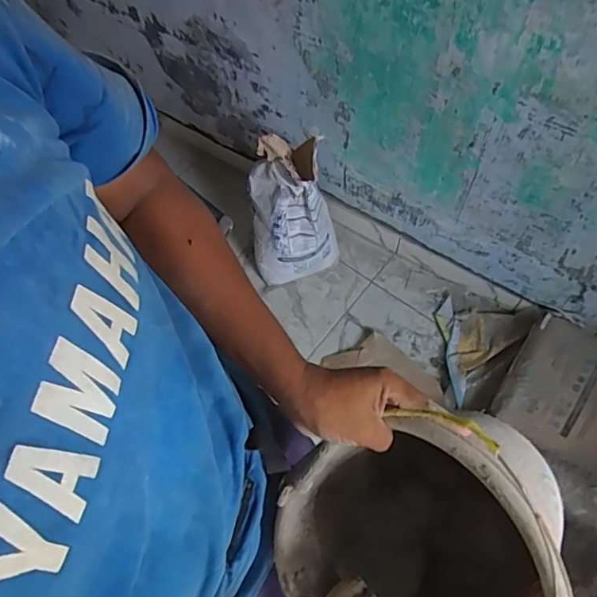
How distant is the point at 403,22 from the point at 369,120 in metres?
0.295

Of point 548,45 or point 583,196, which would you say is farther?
point 583,196

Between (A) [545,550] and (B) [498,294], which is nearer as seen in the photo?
(A) [545,550]

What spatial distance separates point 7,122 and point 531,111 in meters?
1.030

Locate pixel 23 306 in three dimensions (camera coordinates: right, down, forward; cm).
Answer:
(-11.6, 0.3, 22.0)

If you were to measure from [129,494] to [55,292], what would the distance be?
0.382 ft

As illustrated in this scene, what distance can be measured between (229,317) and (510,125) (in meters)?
0.897

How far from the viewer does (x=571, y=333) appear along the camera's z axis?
1.401m

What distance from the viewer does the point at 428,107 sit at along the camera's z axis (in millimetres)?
1167

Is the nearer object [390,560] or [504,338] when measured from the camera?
[390,560]

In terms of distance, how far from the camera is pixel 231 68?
149.2 centimetres

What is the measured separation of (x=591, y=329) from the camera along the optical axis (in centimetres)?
140.6

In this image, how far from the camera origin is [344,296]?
1.644m

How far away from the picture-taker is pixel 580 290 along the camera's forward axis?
1.323 m

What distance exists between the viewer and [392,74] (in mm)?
1157

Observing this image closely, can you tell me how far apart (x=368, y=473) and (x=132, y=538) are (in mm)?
351

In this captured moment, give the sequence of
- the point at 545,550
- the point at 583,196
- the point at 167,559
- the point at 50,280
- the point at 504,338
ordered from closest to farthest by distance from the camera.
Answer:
the point at 50,280 < the point at 167,559 < the point at 545,550 < the point at 583,196 < the point at 504,338

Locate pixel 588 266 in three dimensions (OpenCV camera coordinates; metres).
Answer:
(0.710, -0.079, 1.243)

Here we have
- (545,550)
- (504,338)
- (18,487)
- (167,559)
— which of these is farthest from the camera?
(504,338)

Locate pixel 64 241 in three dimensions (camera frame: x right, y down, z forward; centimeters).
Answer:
(-11.1, -2.7, 24.7)

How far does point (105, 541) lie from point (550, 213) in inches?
47.17

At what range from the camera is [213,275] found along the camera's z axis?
437 mm

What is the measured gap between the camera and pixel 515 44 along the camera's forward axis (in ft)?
3.052
